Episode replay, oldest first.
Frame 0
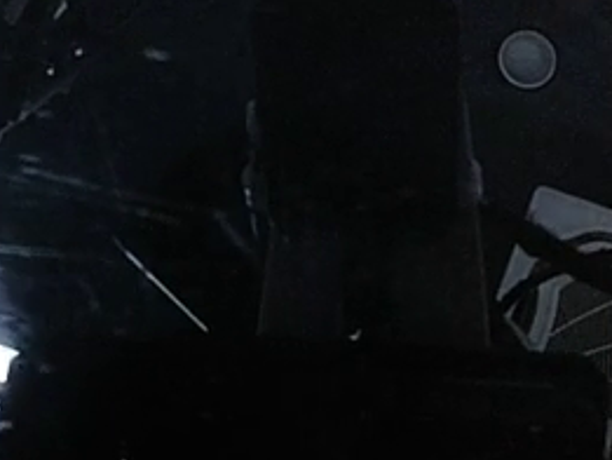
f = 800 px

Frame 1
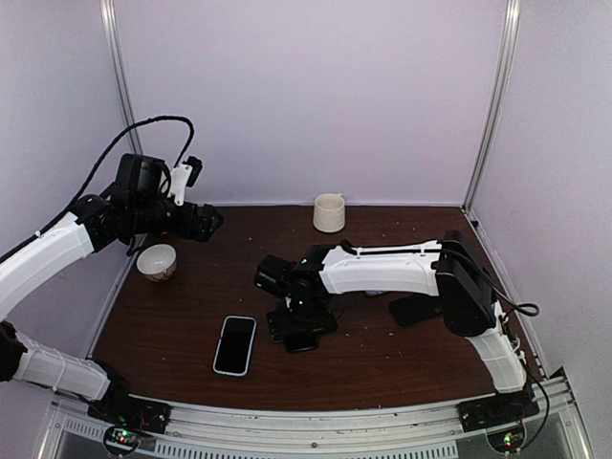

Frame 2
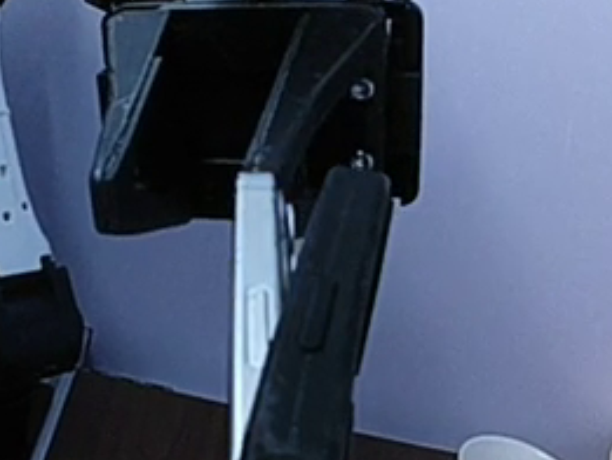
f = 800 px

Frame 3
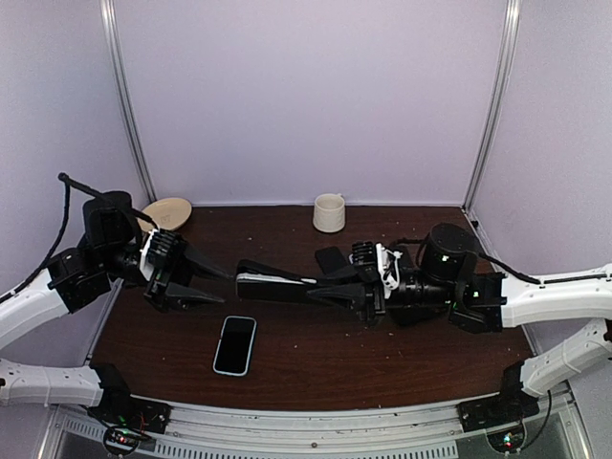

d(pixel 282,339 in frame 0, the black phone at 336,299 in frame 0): 7 millimeters.
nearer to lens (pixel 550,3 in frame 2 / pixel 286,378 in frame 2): Pixel 286,378 in frame 2.
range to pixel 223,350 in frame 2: 738 millimeters.
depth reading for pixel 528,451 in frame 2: 651 millimeters.
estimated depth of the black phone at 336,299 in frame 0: 78 millimeters.
